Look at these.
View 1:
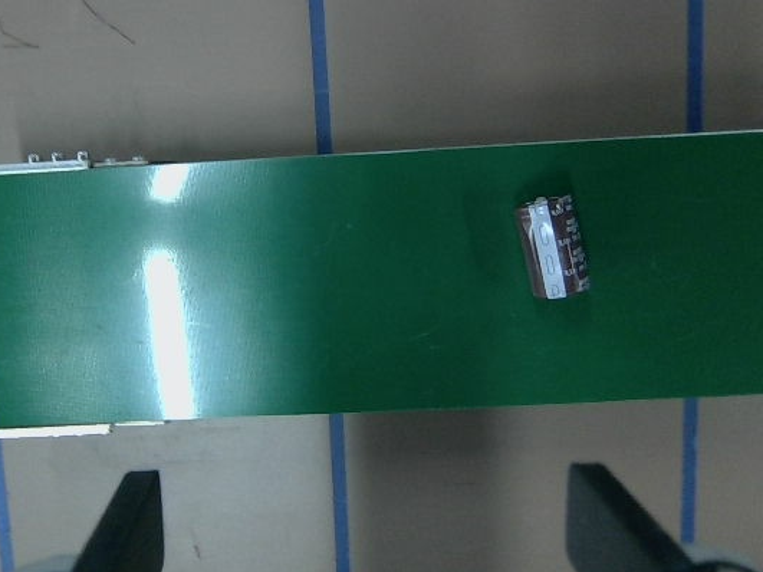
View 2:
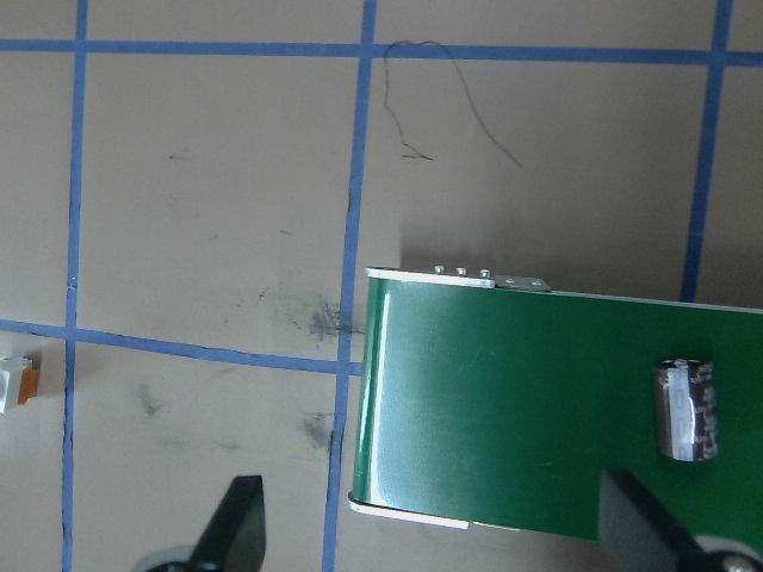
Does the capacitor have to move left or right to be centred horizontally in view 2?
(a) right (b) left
(b)
